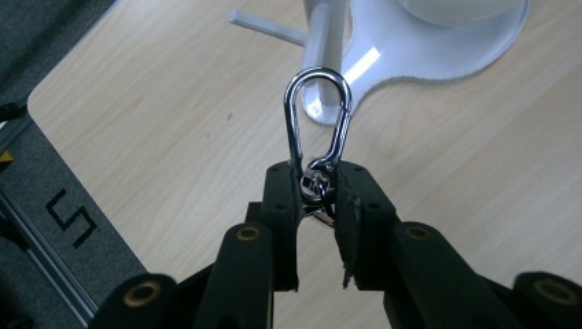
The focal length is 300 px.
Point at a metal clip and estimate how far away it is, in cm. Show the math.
Location: (317, 180)
Endpoints: (317, 67), (317, 204)
Span in the image = 204 - 67 = 137 px
Real span ≈ 5.1 cm
Distance from the camera = focal length × real span / span in the image = 300 × 5.1 / 137 = 11.2 cm
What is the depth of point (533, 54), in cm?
29.3
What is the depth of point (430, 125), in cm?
30.5
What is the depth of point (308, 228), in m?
0.32
